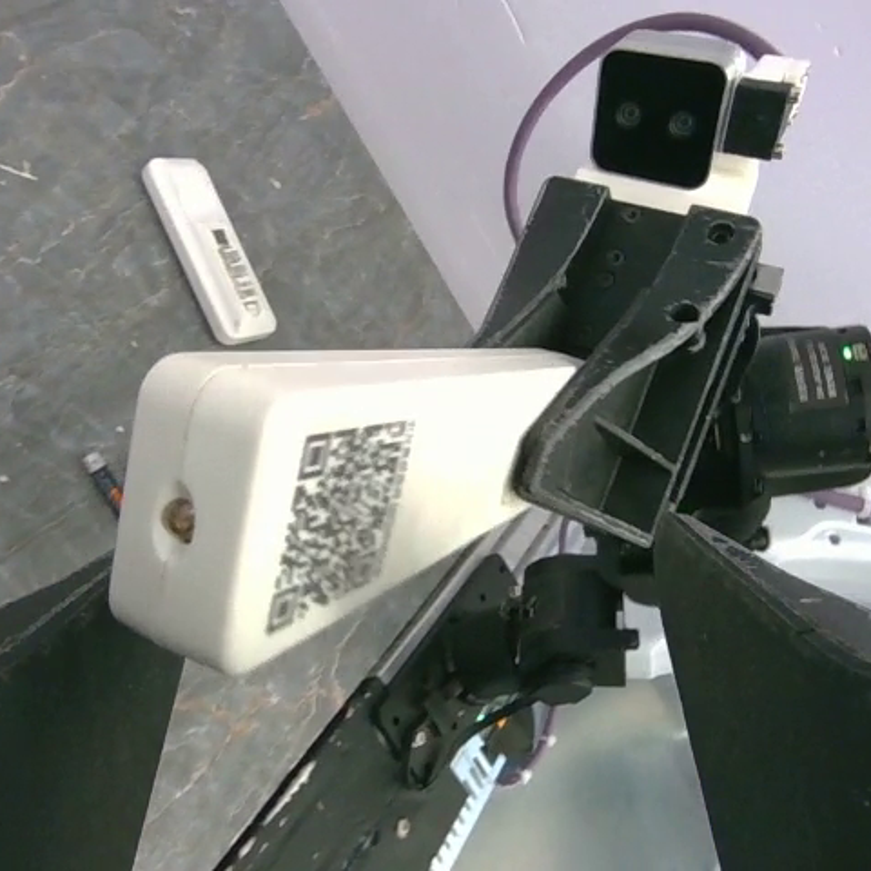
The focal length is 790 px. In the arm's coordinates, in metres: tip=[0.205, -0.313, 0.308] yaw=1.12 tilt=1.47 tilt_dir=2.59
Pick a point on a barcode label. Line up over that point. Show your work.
Barcode label: at (351, 476)
Spot straight below the gripper: (424, 535)
Gap right in the picture ≈ -0.041 m
Gap up in the picture ≈ -0.014 m, ignoring height (the point only appears above the landing spot because of the viewpoint)
Picture right, in the arm's axes = (cos(yaw), sin(yaw)) = (cos(1.12), sin(1.12)) = (0.436, 0.900)
Picture up, in the arm's axes = (-sin(yaw), cos(yaw)) = (-0.900, 0.436)
Move = gap right × picture right + gap up × picture up = -0.041 × (0.436, 0.900) + (-0.014) × (-0.900, 0.436) = (-0.005, -0.043) m
Target = tip + move = (0.205, -0.313) + (-0.005, -0.043) = (0.200, -0.356) m
Distance to move = √((-0.005)² + (-0.043)²) = 0.043 m
Lined up to begin with (within 0.02 m)? 0.043 ≥ 0.02, so no
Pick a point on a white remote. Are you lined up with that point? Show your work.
White remote: at (227, 289)
Spot straight below the gripper: (424, 535)
Gap right in the picture ≈ 0.090 m, ignoring height (the point only appears left of the landing spot because of the viewpoint)
Gap up in the picture ≈ 0.288 m
Picture right, in the arm's axes = (cos(yaw), sin(yaw)) = (cos(1.12), sin(1.12)) = (0.436, 0.900)
Picture up, in the arm's axes = (-sin(yaw), cos(yaw)) = (-0.900, 0.436)
Move = gap right × picture right + gap up × picture up = 0.090 × (0.436, 0.900) + 0.288 × (-0.900, 0.436) = (-0.220, 0.207) m
Target = tip + move = (0.205, -0.313) + (-0.220, 0.207) = (-0.015, -0.106) m
Distance to move = √((-0.220)² + 0.207²) = 0.302 m
Lined up (within 0.02 m)? 0.302 ≥ 0.02, so no
